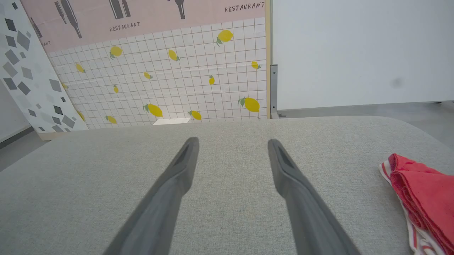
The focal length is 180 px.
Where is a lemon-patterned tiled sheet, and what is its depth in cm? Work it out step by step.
Pixel: (185, 73)
Edge pixels: (155, 32), (166, 118)
Span in the image = √((166 - 155)² + (118 - 32)²) = 87 px
Actual span ≈ 47.6 cm
Distance from the camera = focal length · actual span / span in the image = 180 · 47.6 / 87 = 98.5 cm
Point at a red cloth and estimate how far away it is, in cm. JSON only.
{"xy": [423, 187], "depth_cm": 20.1}
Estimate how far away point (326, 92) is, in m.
1.078
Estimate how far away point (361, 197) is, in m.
0.238
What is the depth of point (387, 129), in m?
0.377
